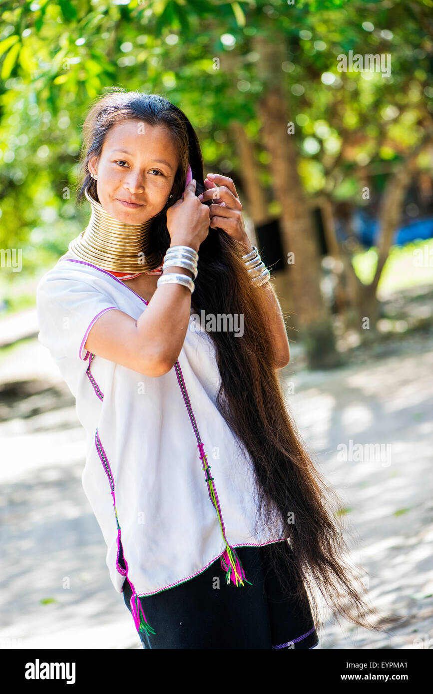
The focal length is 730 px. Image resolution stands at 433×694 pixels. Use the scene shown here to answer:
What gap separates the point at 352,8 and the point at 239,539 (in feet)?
21.3

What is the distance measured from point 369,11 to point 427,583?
651 cm

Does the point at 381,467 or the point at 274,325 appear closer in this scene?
the point at 274,325

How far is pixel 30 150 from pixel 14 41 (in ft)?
27.5

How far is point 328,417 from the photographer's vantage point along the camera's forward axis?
7719mm

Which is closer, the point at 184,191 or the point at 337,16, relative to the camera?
the point at 184,191

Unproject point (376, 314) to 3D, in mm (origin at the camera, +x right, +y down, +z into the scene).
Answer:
(2430, -488, 11000)

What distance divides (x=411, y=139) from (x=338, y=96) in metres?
4.03

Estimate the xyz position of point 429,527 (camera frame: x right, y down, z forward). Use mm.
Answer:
(1301, 1104, 4438)

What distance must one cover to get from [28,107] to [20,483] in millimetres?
3807

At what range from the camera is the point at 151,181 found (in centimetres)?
178

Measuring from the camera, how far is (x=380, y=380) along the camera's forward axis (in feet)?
28.5

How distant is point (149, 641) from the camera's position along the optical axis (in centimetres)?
175

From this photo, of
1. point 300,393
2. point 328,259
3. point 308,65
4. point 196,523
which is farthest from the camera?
point 328,259

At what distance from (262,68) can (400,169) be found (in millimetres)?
2827

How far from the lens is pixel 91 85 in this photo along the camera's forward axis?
3.93 metres

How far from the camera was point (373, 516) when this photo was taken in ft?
16.5

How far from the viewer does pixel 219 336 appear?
1.89 meters

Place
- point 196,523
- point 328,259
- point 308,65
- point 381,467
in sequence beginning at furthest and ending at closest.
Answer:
point 328,259, point 308,65, point 381,467, point 196,523

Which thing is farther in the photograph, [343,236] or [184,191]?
[343,236]

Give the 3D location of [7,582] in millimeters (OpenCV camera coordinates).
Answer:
(-1478, 1663, 5125)

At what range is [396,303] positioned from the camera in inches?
561
